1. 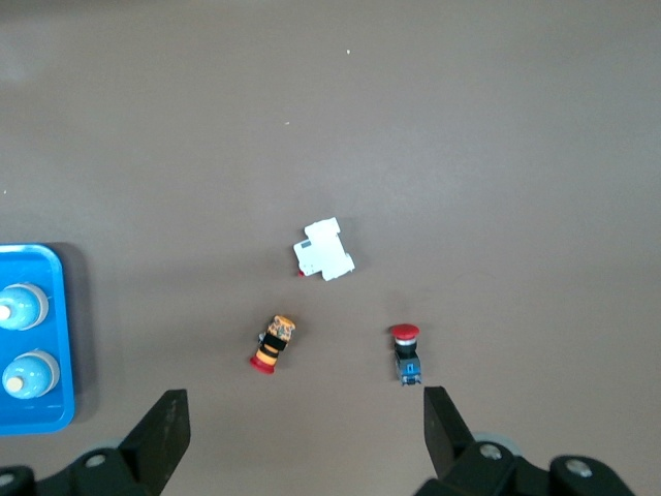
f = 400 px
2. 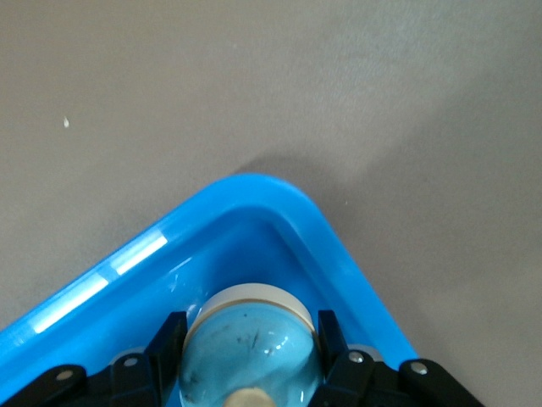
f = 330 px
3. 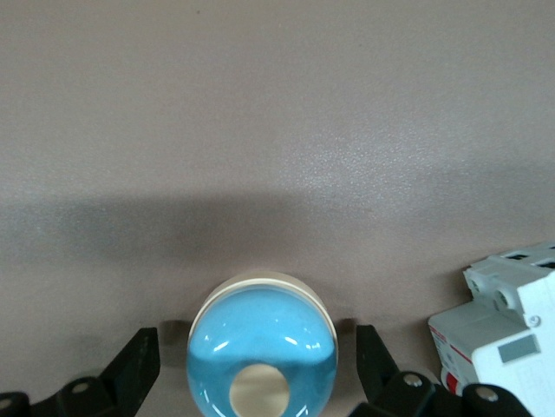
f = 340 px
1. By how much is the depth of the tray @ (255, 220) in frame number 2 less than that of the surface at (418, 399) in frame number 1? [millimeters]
416 mm
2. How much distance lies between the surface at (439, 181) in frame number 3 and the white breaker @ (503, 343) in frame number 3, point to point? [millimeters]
~68 mm
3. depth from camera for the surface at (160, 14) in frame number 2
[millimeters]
~165 mm
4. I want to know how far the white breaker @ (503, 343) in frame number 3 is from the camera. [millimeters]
~117 mm
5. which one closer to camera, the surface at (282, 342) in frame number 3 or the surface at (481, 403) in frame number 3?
The surface at (481, 403) in frame number 3
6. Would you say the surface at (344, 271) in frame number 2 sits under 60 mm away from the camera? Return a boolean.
False
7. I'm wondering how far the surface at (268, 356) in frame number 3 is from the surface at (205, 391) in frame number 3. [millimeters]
~25 mm
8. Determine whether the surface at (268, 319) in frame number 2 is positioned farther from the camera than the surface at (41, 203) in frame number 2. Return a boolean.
False
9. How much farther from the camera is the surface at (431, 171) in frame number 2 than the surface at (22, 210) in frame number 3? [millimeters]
25 mm
